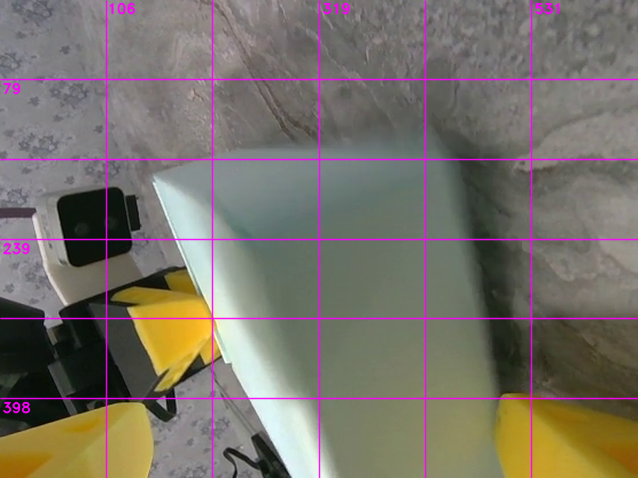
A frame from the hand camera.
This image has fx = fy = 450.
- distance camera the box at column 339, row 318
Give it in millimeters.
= 78
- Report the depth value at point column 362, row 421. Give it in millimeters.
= 84
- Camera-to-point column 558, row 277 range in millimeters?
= 86
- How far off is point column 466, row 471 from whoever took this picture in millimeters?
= 98
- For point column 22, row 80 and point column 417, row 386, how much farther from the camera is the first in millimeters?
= 527
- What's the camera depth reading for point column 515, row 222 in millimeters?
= 90
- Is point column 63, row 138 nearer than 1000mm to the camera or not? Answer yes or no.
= yes
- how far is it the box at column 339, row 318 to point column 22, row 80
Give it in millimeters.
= 715
